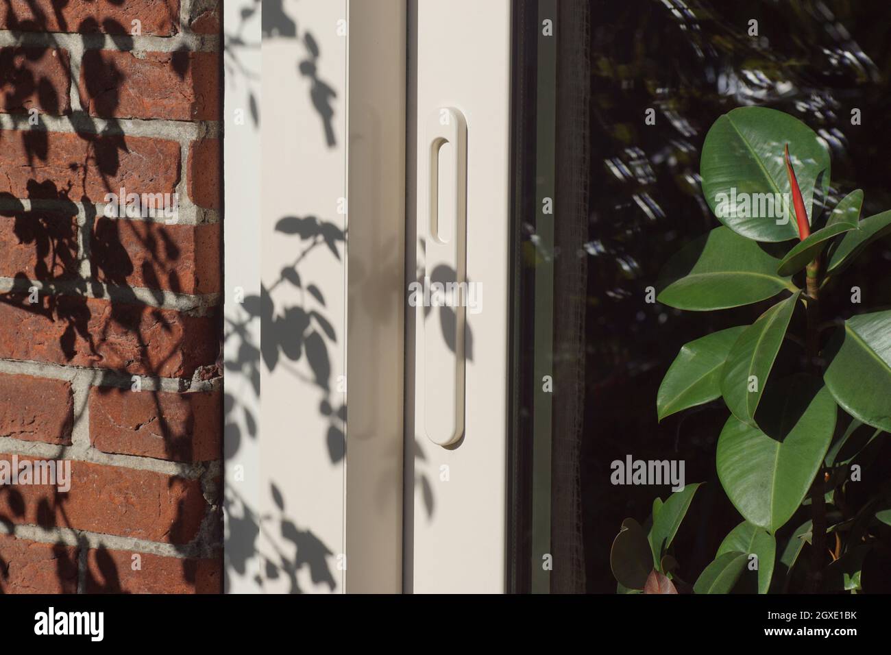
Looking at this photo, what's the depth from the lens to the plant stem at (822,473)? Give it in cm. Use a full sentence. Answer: Looking through the camera, the plant stem at (822,473) is about 100.5cm away.
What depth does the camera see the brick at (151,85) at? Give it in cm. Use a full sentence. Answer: The brick at (151,85) lies at roughly 109.0cm from the camera.
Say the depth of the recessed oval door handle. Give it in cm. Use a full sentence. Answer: From the viewpoint of this photo, the recessed oval door handle is 108.3cm away.
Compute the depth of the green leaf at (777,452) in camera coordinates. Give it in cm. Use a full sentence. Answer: The range from the camera to the green leaf at (777,452) is 94.5cm.
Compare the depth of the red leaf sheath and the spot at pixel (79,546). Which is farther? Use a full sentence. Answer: Checking the red leaf sheath against the spot at pixel (79,546), the farther from the camera turns out to be the spot at pixel (79,546).
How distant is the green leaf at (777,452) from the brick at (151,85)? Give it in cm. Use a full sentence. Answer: The actual distance between the brick at (151,85) and the green leaf at (777,452) is close to 56.9cm.
